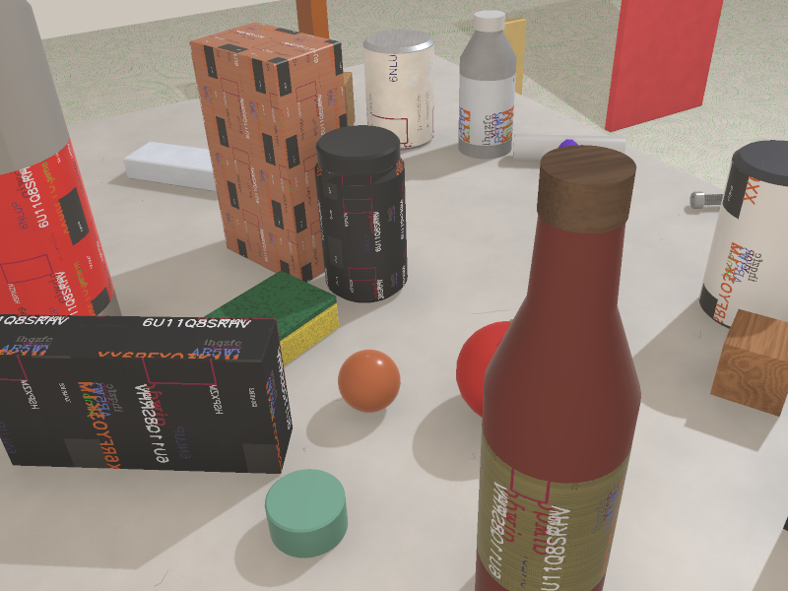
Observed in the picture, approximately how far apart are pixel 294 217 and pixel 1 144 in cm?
20.8

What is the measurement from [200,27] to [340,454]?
4552 millimetres

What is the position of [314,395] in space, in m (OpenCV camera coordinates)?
(-0.052, 0.066, 0.501)

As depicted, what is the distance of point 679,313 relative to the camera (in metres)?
0.561

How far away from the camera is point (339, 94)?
1.847 feet

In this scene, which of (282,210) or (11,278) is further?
(282,210)

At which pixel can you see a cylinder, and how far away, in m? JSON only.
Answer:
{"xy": [306, 513], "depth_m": 0.392}

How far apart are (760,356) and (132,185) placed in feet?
1.961

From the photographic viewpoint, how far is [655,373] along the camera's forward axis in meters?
0.507

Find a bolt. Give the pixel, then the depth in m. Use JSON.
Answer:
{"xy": [704, 199], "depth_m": 0.685}

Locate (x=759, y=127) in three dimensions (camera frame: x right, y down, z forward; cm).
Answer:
(145.5, -66.8, 301.9)

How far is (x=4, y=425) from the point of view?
1.434 ft

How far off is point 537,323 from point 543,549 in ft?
0.334

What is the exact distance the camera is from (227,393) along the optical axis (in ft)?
1.347

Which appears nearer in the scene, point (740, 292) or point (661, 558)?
point (661, 558)

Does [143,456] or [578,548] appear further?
[143,456]

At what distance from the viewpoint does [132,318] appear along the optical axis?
0.430 meters

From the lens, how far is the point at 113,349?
40.8 centimetres

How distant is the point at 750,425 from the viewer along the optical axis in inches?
18.31
